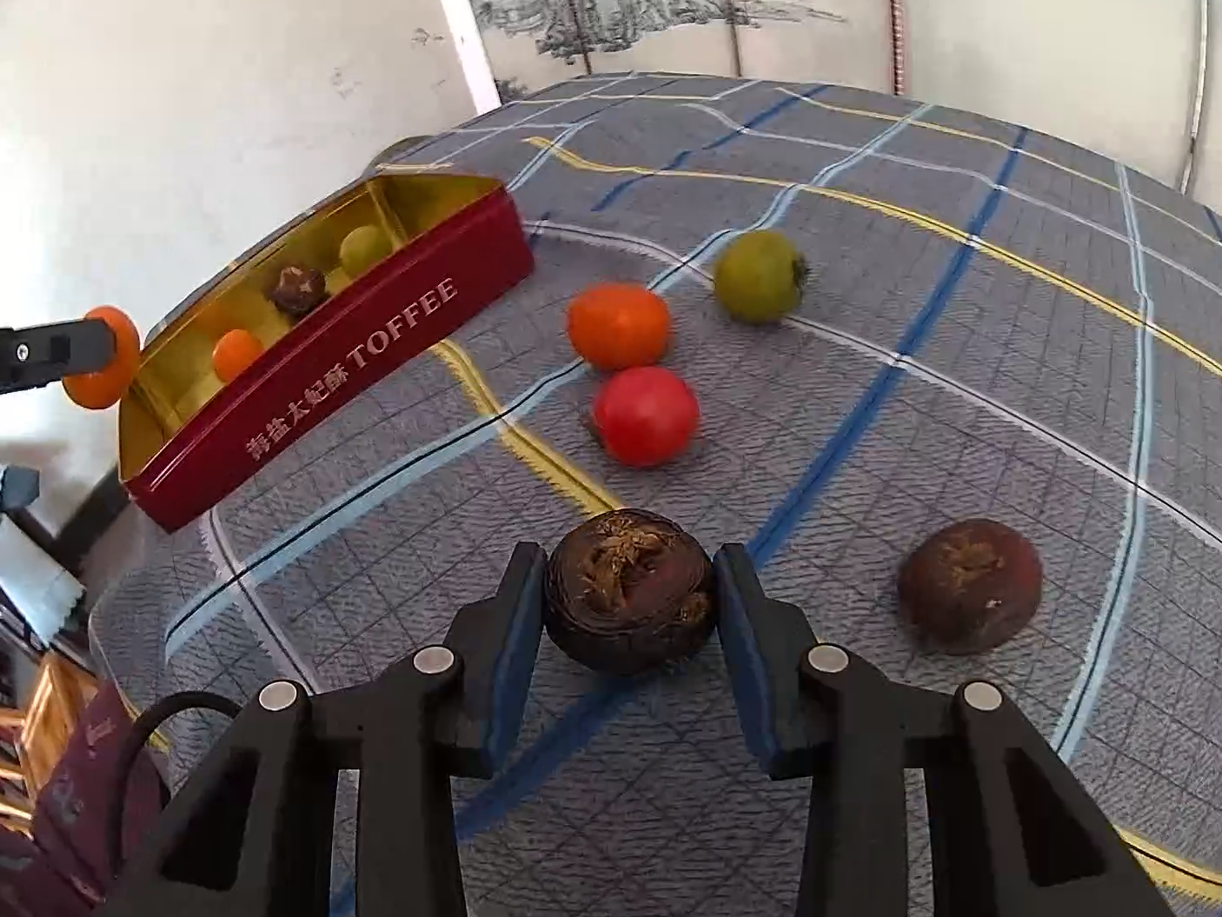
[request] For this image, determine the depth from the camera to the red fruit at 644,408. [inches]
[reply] Roughly 6.1 in from the viewpoint.
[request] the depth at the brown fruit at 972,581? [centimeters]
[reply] Its depth is about 9.9 cm.
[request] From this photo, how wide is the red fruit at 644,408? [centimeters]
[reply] 3.0 cm
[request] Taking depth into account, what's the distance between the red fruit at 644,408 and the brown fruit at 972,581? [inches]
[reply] About 3.9 in, straight-line.
